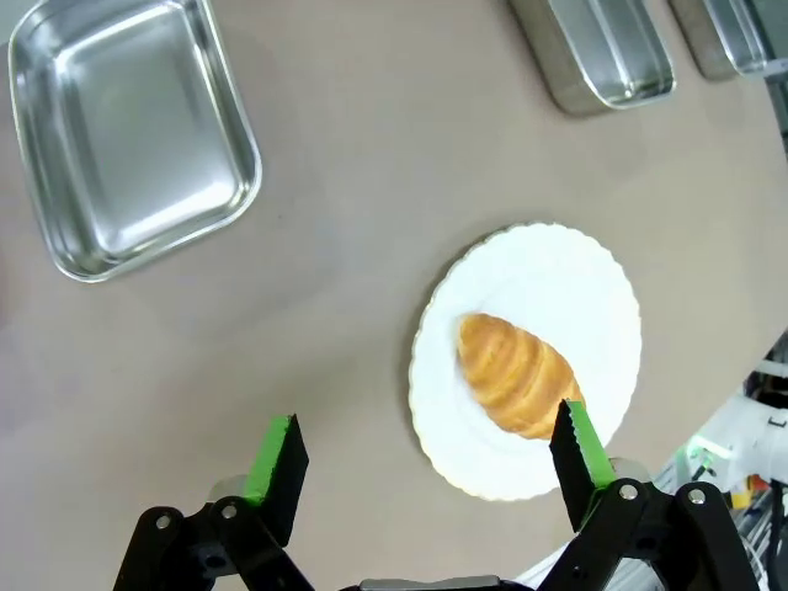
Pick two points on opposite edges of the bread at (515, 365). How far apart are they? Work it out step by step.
Actual size ≈ 6.4 cm
Edges: (480, 406), (540, 339)
Size in the image = sqrt((540 - 480)^2 + (406 - 339)^2) = 90 px
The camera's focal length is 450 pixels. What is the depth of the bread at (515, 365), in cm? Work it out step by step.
Distance = focal length * actual size / size in the image = 450 * 6.4 / 90 = 32.0 cm
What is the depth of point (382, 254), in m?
0.296
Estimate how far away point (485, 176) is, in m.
0.316
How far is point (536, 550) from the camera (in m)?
0.369
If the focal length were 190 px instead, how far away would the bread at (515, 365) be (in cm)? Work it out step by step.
Distance = focal length * actual size / size in the image = 190 * 6.4 / 90 = 13.5 cm
